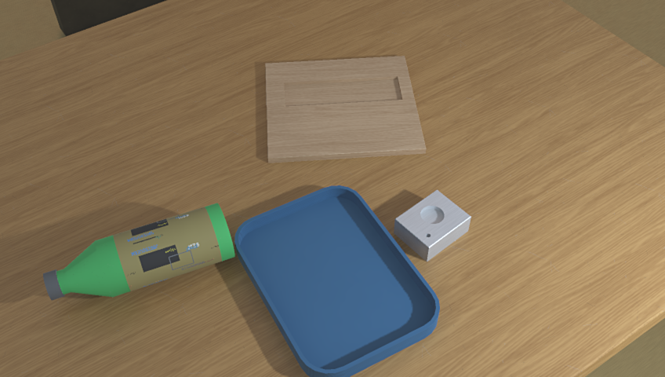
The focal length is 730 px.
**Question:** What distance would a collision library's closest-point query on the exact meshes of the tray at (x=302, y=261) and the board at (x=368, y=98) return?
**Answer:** 63 mm

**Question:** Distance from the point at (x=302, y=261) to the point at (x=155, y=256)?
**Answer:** 163 mm

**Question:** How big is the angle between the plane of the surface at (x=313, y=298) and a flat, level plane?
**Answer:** 0°

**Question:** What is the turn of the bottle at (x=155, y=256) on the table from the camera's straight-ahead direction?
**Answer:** 68°

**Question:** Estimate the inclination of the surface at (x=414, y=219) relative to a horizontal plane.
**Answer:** 0°

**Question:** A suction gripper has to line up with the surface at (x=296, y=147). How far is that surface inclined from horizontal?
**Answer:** 0°

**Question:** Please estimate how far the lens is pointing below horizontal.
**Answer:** 48°

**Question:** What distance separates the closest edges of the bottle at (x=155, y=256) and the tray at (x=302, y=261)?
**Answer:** 5 mm

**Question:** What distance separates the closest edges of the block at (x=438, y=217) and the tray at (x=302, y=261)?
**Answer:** 14 mm

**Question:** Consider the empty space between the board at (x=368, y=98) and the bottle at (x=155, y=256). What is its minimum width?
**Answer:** 118 mm

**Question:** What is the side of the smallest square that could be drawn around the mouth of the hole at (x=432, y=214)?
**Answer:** 27 mm

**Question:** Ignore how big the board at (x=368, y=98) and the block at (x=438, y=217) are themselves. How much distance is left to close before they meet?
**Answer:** 86 mm

